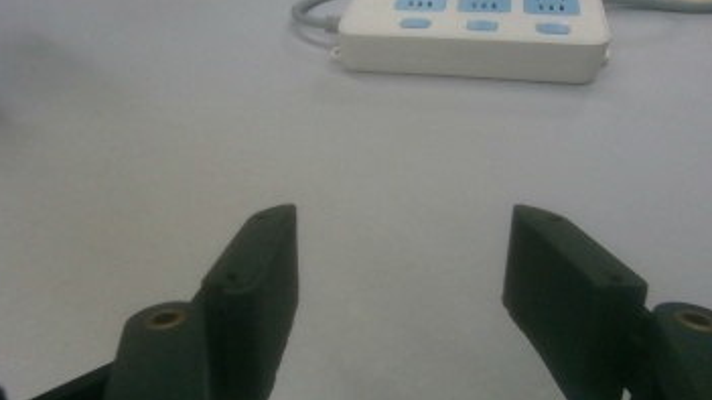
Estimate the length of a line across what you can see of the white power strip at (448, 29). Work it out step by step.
Real span ≈ 16.4 cm
Opposite edges: (339, 24), (608, 38)
Span in the image = √((608 − 339)² + (38 − 24)²) = 269 px
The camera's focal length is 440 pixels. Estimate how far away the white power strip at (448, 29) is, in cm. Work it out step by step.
Distance = focal length × real span ÷ span in the image = 440 × 16.4 ÷ 269 = 26.8 cm
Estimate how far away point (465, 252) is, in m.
0.203
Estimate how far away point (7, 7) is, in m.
0.414
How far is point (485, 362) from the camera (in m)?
0.170
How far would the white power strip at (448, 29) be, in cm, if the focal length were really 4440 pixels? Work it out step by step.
Distance = focal length × real span ÷ span in the image = 4440 × 16.4 ÷ 269 = 270.7 cm
